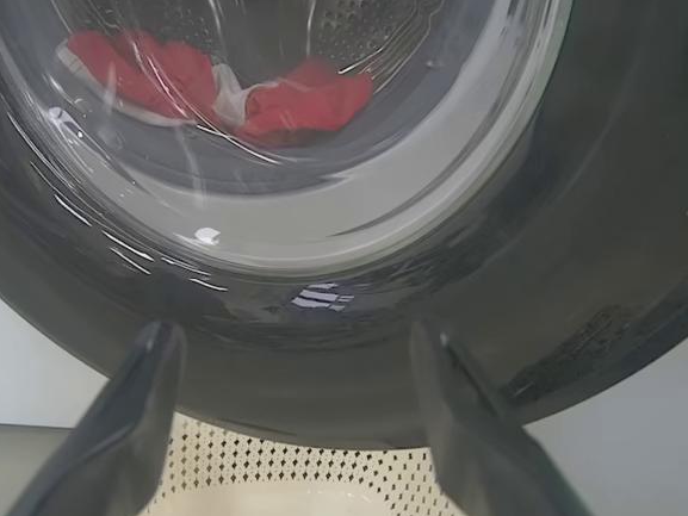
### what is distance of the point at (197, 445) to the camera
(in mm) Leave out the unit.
525

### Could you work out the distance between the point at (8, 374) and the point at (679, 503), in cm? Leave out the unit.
69.9

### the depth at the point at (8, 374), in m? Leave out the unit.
0.500

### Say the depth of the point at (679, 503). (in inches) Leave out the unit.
26.0

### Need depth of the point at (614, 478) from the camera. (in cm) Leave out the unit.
66.9

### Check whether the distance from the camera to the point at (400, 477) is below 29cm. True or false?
False.

